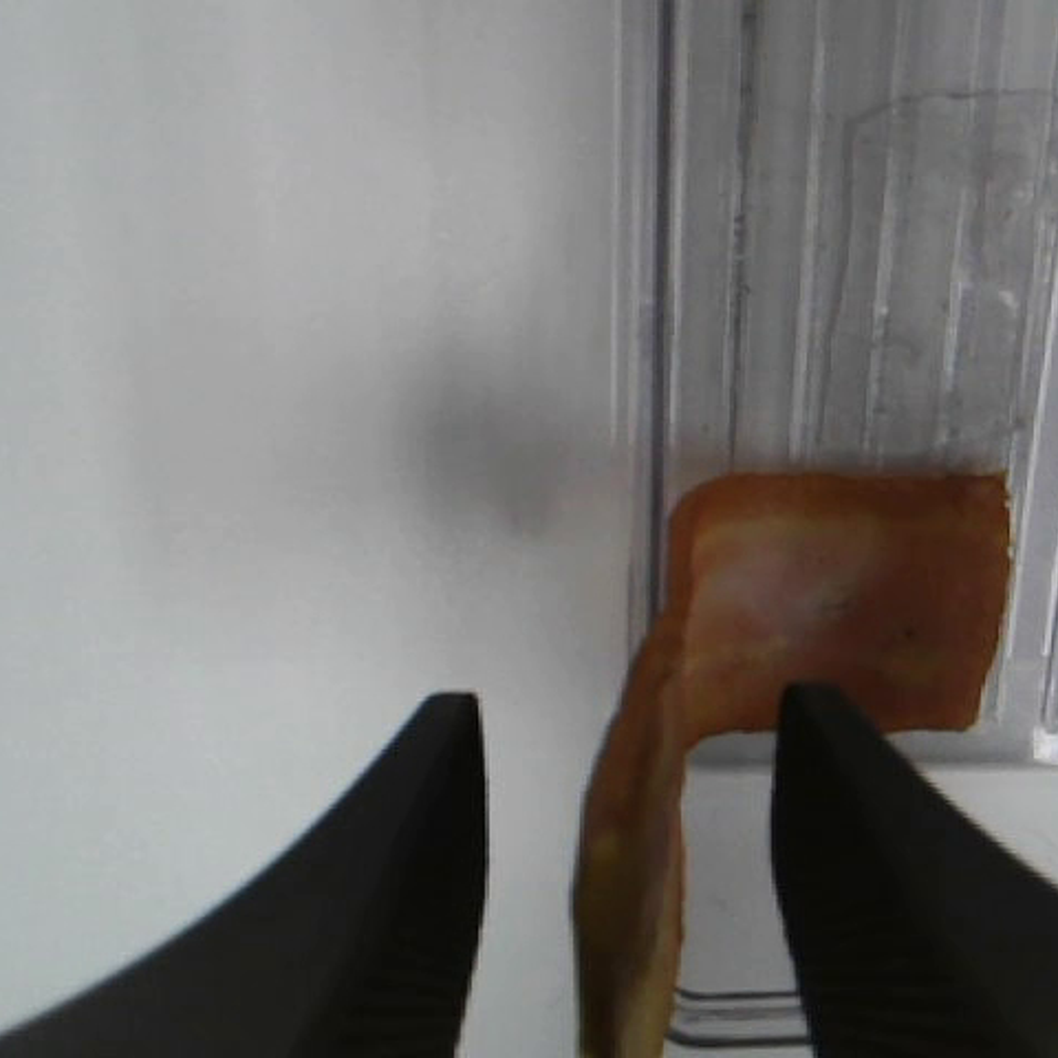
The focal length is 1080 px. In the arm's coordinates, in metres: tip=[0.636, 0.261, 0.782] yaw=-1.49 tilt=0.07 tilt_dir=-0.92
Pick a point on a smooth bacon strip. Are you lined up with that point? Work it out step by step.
Smooth bacon strip: at (860, 585)
Where the gripper would land: (623, 766)
Gap right in the picture ≈ 0.039 m
Gap up in the picture ≈ 0.001 m
Picture right, in the arm's axes = (cos(yaw), sin(yaw)) = (cos(-1.49), sin(-1.49)) = (0.081, -0.997)
Picture up, in the arm's axes = (-sin(yaw), cos(yaw)) = (0.997, 0.081)
Move = gap right · picture right + gap up · picture up = 0.039 · (0.081, -0.997) + 0.001 · (0.997, 0.081) = (0.004, -0.039) m
Goal = tip + move = (0.636, 0.261) + (0.004, -0.039) = (0.640, 0.222) m
Distance to move = √(0.004² + (-0.039)²) = 0.039 m
Lined up (within 0.02 m)? 0.039 ≥ 0.02, so no
